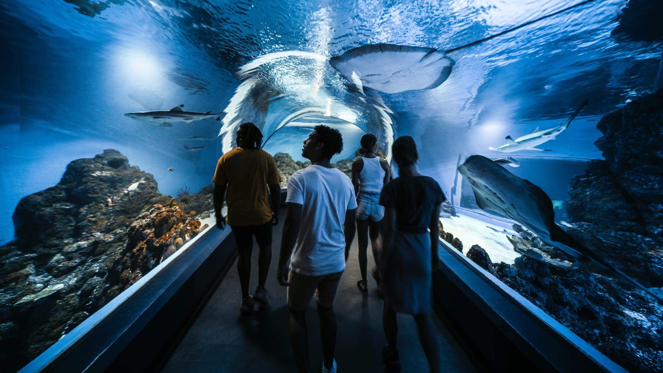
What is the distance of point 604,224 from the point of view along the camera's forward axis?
2071 mm

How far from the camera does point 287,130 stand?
13140mm

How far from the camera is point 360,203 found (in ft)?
8.36

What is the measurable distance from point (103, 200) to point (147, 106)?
205 cm

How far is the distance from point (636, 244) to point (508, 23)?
254 centimetres

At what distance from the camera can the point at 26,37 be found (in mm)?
1916

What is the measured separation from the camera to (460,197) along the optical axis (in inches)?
200

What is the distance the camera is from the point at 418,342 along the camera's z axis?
198cm

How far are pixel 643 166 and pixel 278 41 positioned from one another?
4.46 m

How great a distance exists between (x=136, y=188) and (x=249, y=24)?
433 cm

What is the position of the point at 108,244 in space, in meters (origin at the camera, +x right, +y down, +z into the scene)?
(-4.10, 1.08, 3.50)

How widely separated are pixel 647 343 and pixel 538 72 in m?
2.83

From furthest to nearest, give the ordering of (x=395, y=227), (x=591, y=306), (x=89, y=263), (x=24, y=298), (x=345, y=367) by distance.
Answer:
(x=89, y=263), (x=24, y=298), (x=591, y=306), (x=345, y=367), (x=395, y=227)

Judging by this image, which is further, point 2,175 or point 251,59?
point 251,59

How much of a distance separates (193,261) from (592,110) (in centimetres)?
506

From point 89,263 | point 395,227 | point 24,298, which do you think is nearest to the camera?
point 395,227

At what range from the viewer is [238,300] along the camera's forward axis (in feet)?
8.28

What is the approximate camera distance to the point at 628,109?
1.80 m

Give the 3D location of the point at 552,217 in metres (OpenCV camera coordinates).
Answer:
(2.64, 0.37, 2.29)

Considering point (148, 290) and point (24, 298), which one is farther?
point (24, 298)

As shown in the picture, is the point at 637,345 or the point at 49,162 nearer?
the point at 637,345

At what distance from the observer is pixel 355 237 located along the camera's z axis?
4934mm

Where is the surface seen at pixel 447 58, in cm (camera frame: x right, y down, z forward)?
(159, -175, 262)
